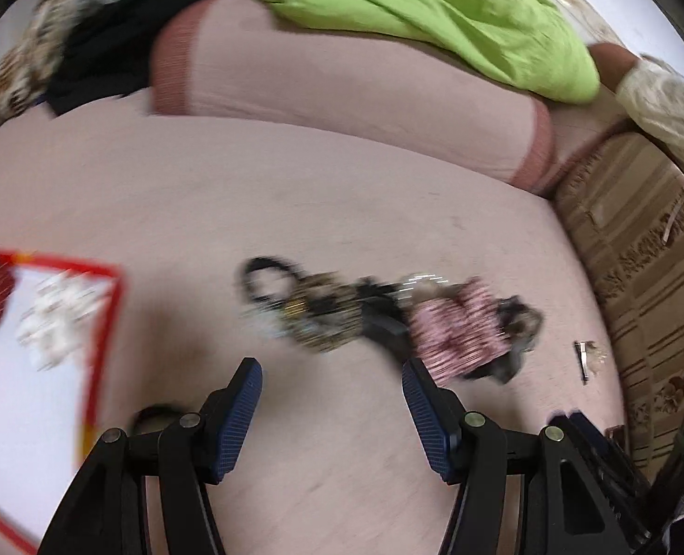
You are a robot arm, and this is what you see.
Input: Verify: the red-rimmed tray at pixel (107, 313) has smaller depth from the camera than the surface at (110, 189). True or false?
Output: true
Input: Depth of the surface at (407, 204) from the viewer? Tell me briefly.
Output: 34.7 cm from the camera.
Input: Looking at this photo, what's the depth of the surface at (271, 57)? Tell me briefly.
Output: Roughly 32.5 cm from the viewpoint.
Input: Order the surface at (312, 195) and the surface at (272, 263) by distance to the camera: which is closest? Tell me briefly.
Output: The closer one is the surface at (272, 263).
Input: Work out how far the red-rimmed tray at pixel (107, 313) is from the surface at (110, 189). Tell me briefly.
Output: It's about 17.6 cm.
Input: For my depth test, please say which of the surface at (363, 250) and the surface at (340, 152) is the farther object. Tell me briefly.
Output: The surface at (340, 152).
